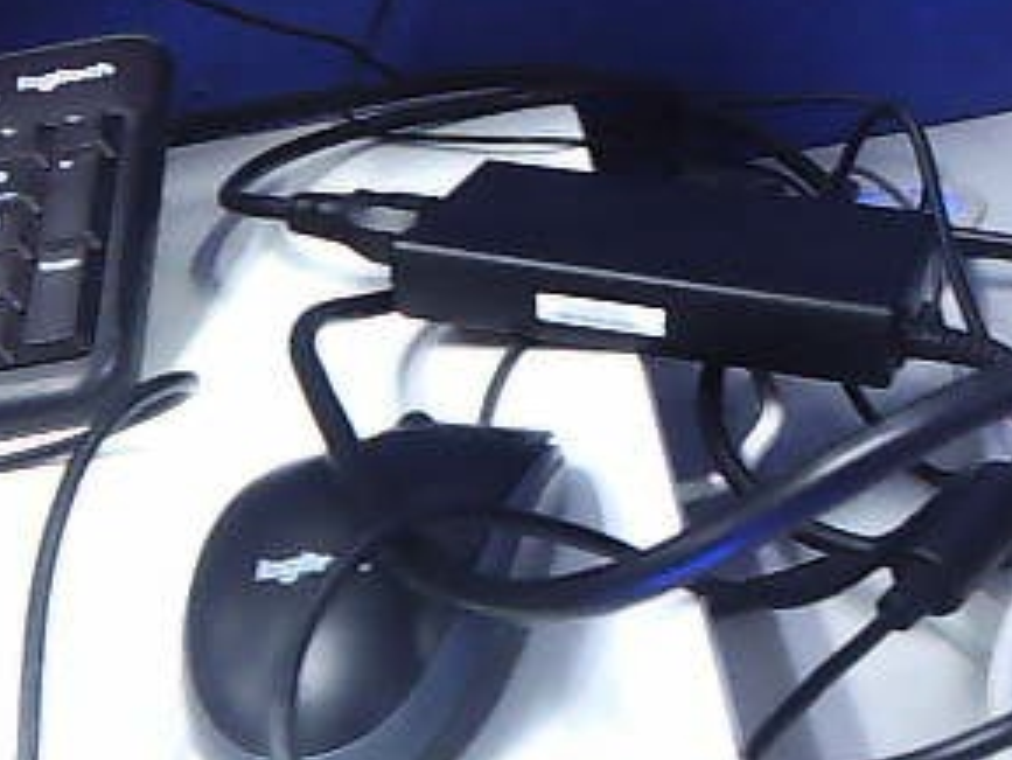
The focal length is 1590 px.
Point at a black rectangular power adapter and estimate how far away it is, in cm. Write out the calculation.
Location: (747, 278)
Opposite edges: (393, 232), (928, 302)
Apparent size = √((928 − 393)² + (302 − 232)²) = 540 px
Physical size ≈ 13.9 cm
Distance = focal length × physical size / apparent size = 1590 × 13.9 / 540 = 40.9 cm
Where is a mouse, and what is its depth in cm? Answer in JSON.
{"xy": [404, 674], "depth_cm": 26.5}
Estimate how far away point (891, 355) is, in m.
0.389
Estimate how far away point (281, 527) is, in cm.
28.3
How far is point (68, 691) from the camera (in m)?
0.309
